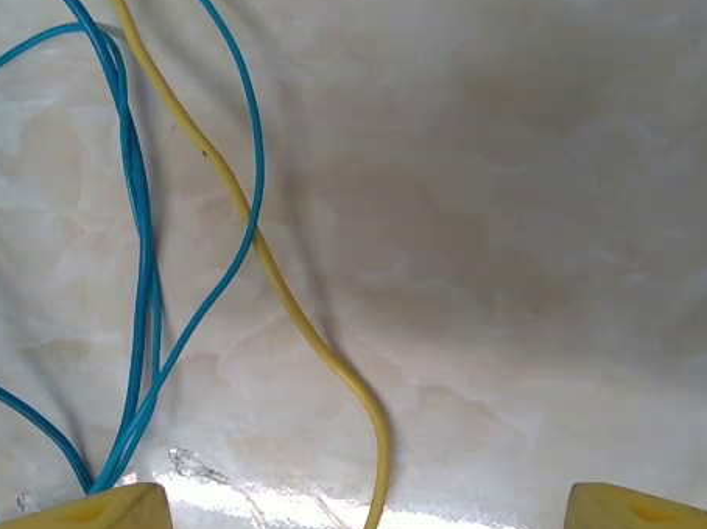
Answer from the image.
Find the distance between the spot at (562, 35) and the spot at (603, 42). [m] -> 0.01
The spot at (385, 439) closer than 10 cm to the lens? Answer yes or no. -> no
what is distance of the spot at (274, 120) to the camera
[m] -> 0.15
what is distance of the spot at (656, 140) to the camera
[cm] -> 13
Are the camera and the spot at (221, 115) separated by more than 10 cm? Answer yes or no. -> yes
